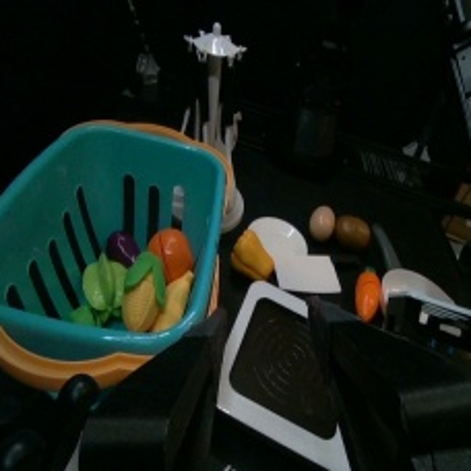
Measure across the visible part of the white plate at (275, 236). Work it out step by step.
True span: about 7.5 cm
Opposite edges: (261, 219), (294, 253)
Apparent span = sqrt((294 - 261)^2 + (253 - 219)^2) = 47 px
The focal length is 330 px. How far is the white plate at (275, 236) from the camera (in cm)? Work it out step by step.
Depth = focal length * true span / apparent span = 330 * 7.5 / 47 = 52.7 cm
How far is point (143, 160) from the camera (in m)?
0.393
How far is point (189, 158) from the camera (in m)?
0.391
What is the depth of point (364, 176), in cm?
75.8
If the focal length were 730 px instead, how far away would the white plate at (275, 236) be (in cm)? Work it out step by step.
Depth = focal length * true span / apparent span = 730 * 7.5 / 47 = 116.5 cm
